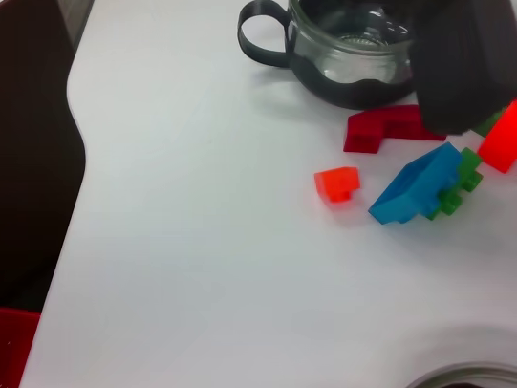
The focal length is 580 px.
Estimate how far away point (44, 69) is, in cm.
72.3
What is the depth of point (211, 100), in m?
0.297
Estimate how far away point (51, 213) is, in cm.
89.3
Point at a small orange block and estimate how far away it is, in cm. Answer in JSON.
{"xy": [337, 183], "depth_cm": 25.1}
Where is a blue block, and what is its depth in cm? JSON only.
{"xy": [412, 187], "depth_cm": 23.2}
